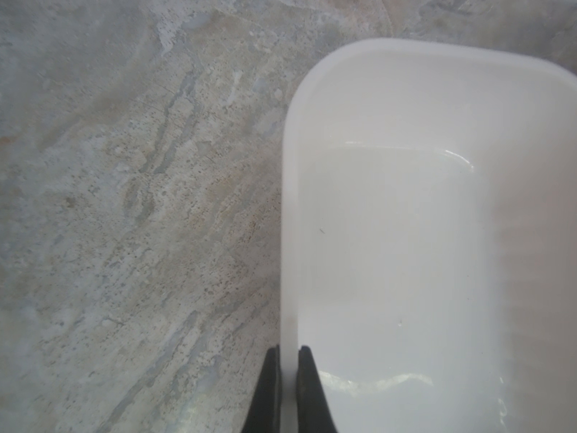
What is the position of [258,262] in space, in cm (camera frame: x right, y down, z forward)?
(-1.9, 2.7, 14.9)

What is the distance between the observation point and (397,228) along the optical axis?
0.158 meters

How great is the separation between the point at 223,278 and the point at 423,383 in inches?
5.31

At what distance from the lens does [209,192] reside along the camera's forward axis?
0.152m

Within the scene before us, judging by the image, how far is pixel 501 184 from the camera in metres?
0.156

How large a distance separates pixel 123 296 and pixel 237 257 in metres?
0.067

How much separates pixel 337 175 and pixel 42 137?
0.592ft

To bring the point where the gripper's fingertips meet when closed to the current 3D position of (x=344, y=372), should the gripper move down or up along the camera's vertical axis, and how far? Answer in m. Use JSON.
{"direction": "down", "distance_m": 0.033}

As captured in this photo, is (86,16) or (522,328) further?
(86,16)

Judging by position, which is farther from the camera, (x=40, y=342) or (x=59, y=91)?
(x=59, y=91)

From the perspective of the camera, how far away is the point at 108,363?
13.0 cm

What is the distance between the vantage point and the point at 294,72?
172 millimetres

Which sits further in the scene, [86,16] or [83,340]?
[86,16]

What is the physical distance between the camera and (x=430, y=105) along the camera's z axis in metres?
0.136

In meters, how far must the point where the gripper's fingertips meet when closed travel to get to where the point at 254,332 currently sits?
0.054

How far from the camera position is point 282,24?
0.178 m

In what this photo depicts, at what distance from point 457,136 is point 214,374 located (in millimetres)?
200

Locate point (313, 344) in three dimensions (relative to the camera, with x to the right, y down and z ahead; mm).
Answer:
(15, 71, 142)

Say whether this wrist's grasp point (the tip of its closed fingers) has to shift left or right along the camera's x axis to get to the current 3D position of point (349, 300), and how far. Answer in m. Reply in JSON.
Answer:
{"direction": "right", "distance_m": 0.039}

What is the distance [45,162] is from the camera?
0.142 metres

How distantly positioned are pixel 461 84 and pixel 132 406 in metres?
0.233

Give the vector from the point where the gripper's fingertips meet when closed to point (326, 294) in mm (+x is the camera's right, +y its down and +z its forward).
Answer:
(25, -8, 54)

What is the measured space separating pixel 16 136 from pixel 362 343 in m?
0.236

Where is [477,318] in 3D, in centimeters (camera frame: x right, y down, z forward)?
(12.0, 6.1, 15.3)

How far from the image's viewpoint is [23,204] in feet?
0.449
